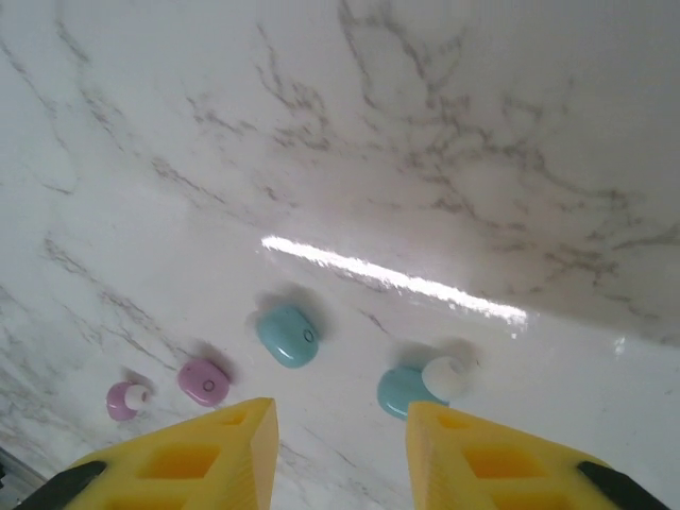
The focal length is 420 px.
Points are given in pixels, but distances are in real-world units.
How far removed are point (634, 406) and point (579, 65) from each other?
83 mm

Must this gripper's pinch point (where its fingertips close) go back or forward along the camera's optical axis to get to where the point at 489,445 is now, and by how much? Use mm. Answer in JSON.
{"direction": "back", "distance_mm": 24}

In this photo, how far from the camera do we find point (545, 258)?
0.324ft

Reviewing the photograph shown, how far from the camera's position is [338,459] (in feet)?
0.548

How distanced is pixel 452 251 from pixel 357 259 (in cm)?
2.8

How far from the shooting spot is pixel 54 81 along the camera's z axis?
0.481ft

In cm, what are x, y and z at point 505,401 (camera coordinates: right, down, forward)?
(4.8, 4.1, 12.0)

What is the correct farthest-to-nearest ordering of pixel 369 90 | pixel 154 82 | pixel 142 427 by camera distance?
pixel 142 427 > pixel 154 82 > pixel 369 90

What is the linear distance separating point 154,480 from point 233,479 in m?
0.011

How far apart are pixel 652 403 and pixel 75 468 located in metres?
0.123

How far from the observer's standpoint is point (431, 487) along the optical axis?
70 mm

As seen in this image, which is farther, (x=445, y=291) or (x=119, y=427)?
(x=119, y=427)

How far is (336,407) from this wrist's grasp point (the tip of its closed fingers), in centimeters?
6.4

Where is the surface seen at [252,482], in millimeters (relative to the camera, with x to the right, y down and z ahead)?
(-15, 38, 71)

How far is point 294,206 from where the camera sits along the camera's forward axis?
0.124 metres

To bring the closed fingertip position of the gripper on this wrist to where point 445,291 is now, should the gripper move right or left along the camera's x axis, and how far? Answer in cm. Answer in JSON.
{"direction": "right", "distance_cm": 2.8}

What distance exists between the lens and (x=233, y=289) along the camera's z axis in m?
0.151

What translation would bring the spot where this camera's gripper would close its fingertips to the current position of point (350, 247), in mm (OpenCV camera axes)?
(2, -39, 28)

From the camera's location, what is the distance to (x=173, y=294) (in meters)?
0.168

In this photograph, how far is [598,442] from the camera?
113mm

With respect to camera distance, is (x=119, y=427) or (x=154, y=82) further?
(x=119, y=427)

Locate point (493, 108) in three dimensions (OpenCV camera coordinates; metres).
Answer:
(0.033, -0.032, 0.090)

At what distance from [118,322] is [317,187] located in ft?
0.445

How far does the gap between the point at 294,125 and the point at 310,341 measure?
0.067m

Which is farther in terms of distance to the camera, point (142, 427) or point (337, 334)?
point (142, 427)

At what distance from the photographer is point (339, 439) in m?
0.161

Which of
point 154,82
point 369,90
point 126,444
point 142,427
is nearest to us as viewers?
point 126,444
